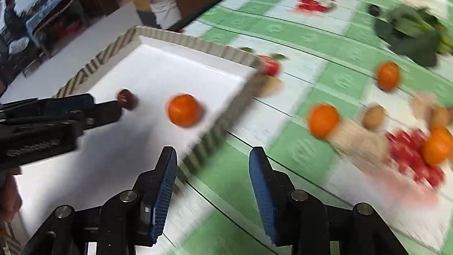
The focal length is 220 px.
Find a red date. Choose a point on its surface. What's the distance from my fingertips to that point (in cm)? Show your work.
Where the fingertips would meet: pixel (211, 158), depth ≈ 12.9 cm
Red date: pixel (127, 98), depth ≈ 25.3 cm
Forward = object depth - fingertip depth = 25.3 - 12.9 = 12.4 cm
Right of the fingertips ≈ -9.9 cm
Down from the fingertips ≈ -3.5 cm
Distance = √(forward² + right² + down²) = √(12.4² + (-9.9)² + (-3.5)²) = 16.2 cm
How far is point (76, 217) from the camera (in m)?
0.066
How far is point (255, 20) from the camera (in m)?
0.344
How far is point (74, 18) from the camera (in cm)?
327.2
